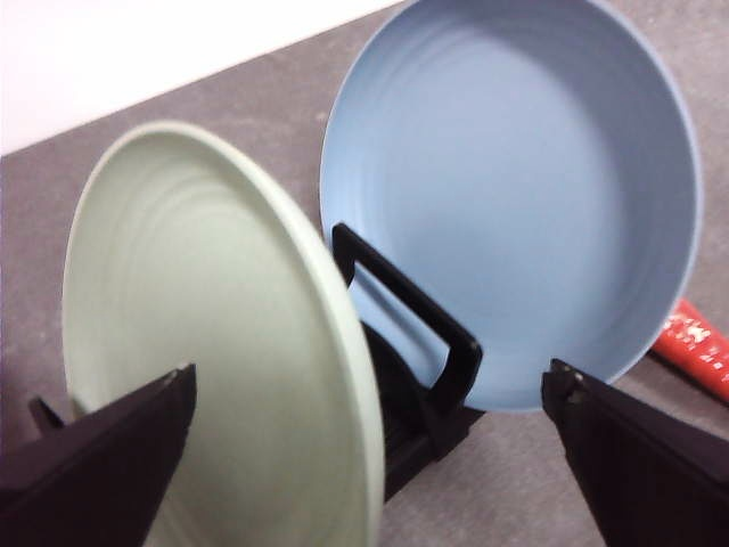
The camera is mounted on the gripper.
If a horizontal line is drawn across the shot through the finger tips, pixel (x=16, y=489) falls below it.
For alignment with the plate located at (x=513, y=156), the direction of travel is right.
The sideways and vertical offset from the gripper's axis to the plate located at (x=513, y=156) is 0.07 m to the right and 0.04 m up.
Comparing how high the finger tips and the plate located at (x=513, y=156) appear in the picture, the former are lower.
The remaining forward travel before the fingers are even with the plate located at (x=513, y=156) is 0.15 m.
